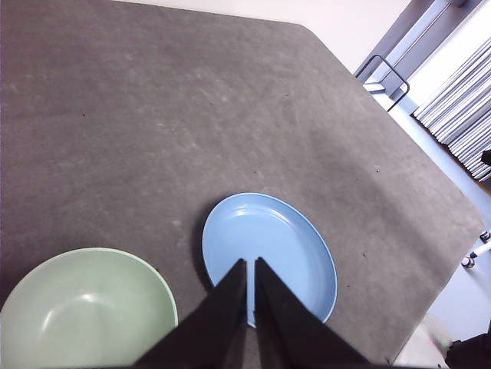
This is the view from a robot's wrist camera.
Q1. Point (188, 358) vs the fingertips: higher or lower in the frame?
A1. Lower.

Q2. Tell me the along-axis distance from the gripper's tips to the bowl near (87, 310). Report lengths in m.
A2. 0.164m.

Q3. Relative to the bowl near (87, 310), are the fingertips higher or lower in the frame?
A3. Higher.

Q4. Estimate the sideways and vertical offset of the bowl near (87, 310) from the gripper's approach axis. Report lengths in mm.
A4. 156mm left, then 156mm down.

